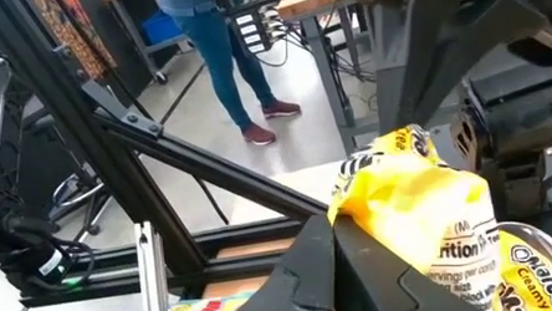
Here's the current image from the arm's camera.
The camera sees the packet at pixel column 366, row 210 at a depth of 100 mm.
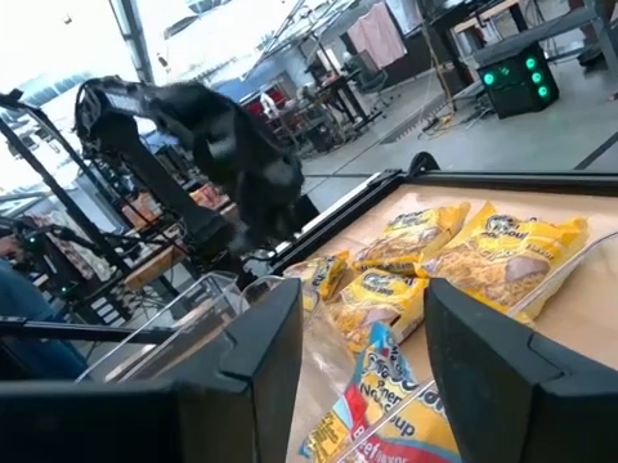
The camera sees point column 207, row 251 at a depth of 724 mm.
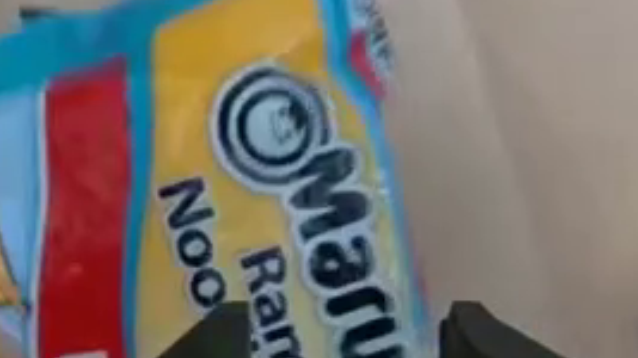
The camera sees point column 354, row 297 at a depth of 136 mm.
